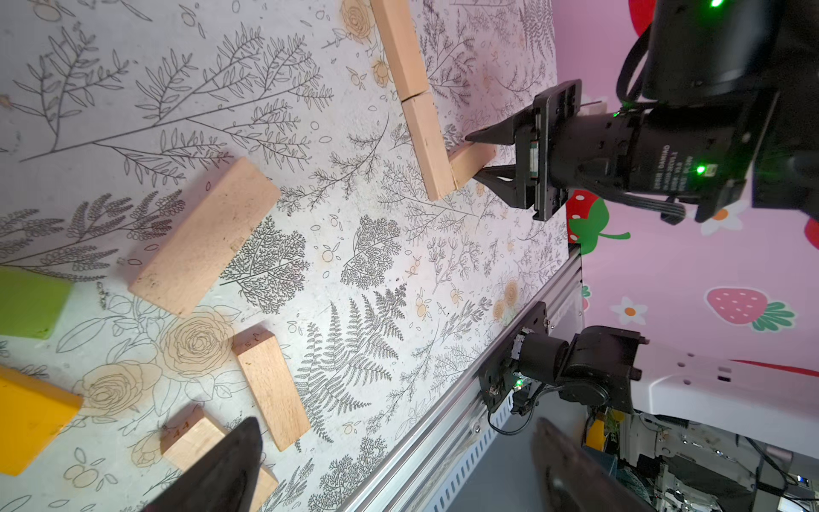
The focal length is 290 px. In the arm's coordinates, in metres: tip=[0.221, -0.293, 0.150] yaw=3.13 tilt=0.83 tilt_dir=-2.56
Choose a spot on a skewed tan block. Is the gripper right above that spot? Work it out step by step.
Skewed tan block: pixel (204, 235)
Spot straight below the gripper: (271, 342)
Offset right in the image ≈ -0.035 m
Offset up in the image ≈ 0.064 m
Image right, in the arm's axes = (cos(yaw), sin(yaw)) = (cos(3.13), sin(3.13)) = (-1.000, 0.012)
Image up, in the arm's axes = (-sin(yaw), cos(yaw)) = (-0.012, -1.000)
Move = offset right × image right + offset up × image up = -0.035 × (-1.000, 0.012) + 0.064 × (-0.012, -1.000) = (0.034, -0.064) m
Goal = tip + move = (0.221, -0.293) + (0.034, -0.064) = (0.255, -0.357) m
Length of the move = √(0.034² + (-0.064)²) = 0.072 m
Lined up (within 0.02 m)? 0.072 ≥ 0.02, so no
